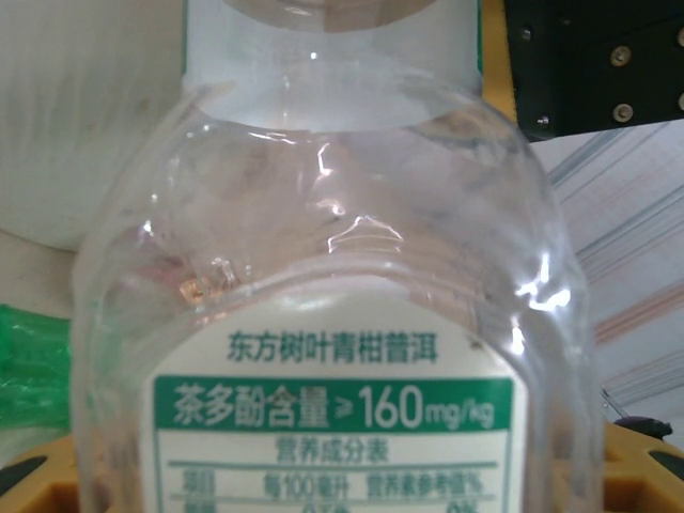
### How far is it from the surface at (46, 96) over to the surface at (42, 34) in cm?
3.3 centimeters.

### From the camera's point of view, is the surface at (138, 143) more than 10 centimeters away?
Yes.

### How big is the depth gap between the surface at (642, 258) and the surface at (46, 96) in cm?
36.4 centimeters.

